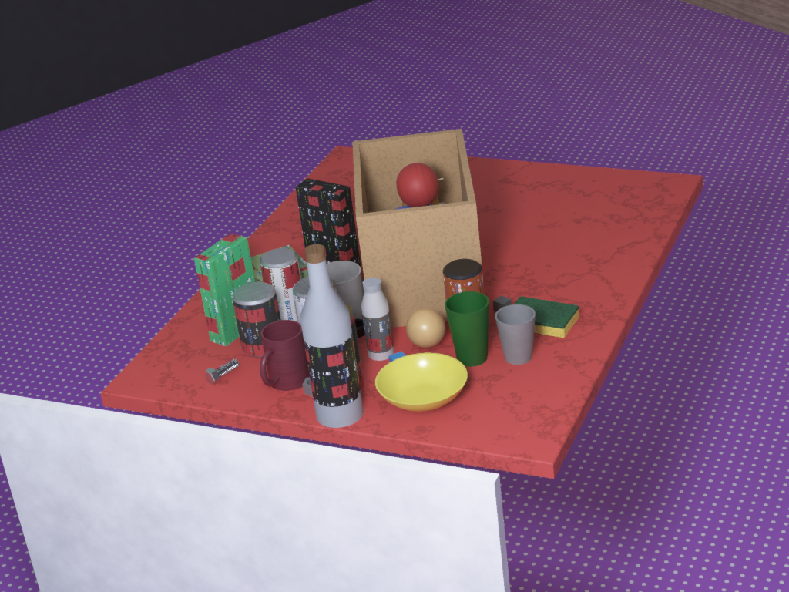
(1) If I drew a straight line from the bolt at [220, 371] to the box at [328, 219], how long would it be? Measure in meters. Just the number.
Solution: 0.38
(2) Say the depth of the mug at [283, 355]. Measure in meters. Just the number.
Solution: 2.55
(3) which one closer to camera, the spot at [659, 522] or the can at [254, 314]?
Solution: can at [254, 314]
(4) By how much does the camera's distance to the spot at [170, 311] exceed its distance to the bolt at [220, 371]? Measure in meters. Just the number.
Solution: 1.64
(5) Find the depth of the box at [328, 219]. Measure in meters. Just the number.
Solution: 2.83
